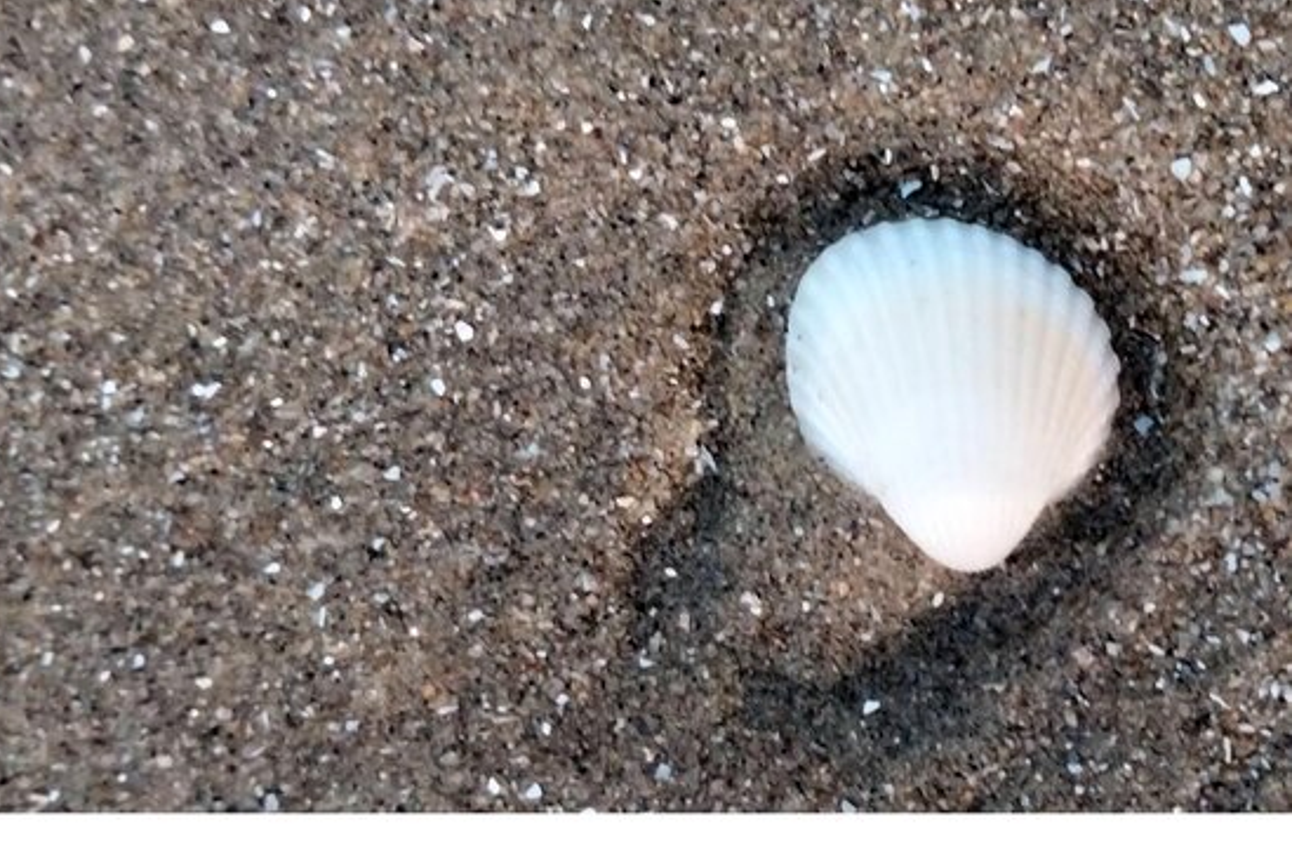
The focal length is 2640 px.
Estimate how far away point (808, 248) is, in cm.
22.1
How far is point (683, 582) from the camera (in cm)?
21.9
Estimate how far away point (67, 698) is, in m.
0.213
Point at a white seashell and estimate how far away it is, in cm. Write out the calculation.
Pixel: (951, 380)
Edge pixels: (834, 243), (1050, 502)
Size in the image = √((1050 − 834)² + (502 − 243)²) = 337 px
Actual size ≈ 2.8 cm
Depth = focal length × actual size ÷ size in the image = 2640 × 2.8 ÷ 337 = 21.9 cm
